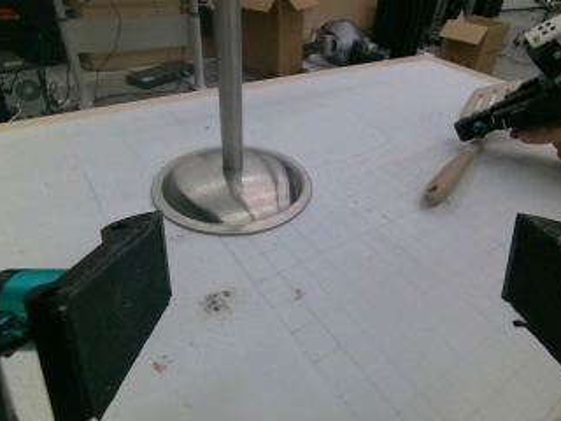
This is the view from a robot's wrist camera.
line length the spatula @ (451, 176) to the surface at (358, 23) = 3004 millimeters.
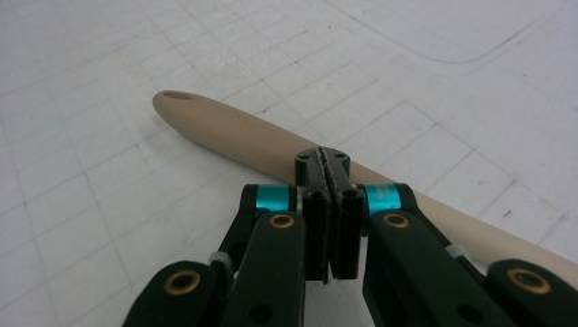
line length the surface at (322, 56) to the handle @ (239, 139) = 90 millimeters.
